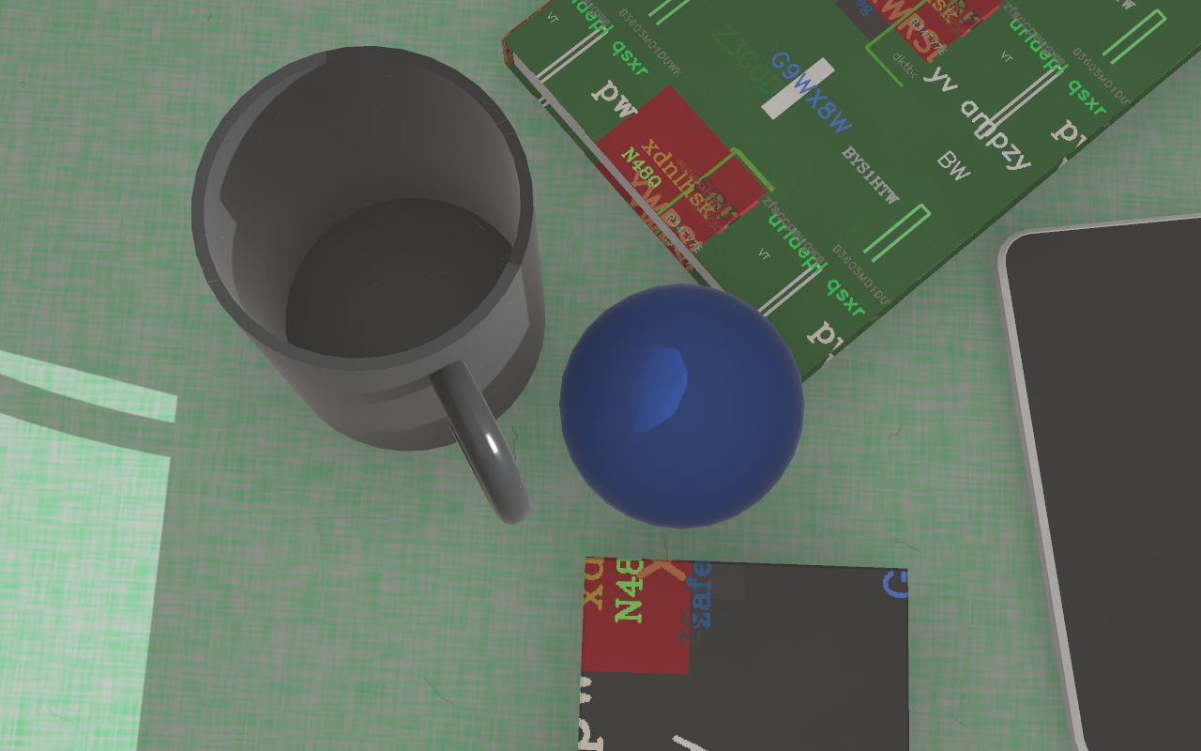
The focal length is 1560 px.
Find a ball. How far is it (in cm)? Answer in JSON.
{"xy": [681, 406], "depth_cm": 39.2}
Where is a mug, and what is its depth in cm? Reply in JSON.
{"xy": [381, 252], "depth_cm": 46.5}
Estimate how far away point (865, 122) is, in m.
0.46
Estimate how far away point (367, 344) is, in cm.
45.9
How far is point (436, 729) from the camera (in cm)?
43.9
